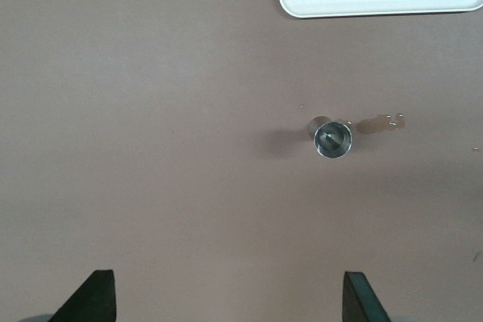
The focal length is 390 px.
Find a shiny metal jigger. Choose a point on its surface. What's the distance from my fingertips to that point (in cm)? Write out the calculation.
Where the fingertips would meet: at (228, 294), depth ≈ 16.4 cm
Shiny metal jigger: at (331, 134), depth ≈ 50.0 cm
Ahead = object depth − fingertip depth = 50.0 − 16.4 = 33.6 cm
Right of the fingertips ≈ 11.1 cm
Down from the fingertips ≈ -8.0 cm
Total distance = √(ahead² + right² + down²) = √(33.6² + 11.1² + (-8.0)²) = 36.3 cm
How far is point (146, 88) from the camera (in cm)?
60.4
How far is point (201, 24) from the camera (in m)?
0.585
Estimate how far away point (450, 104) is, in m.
0.587
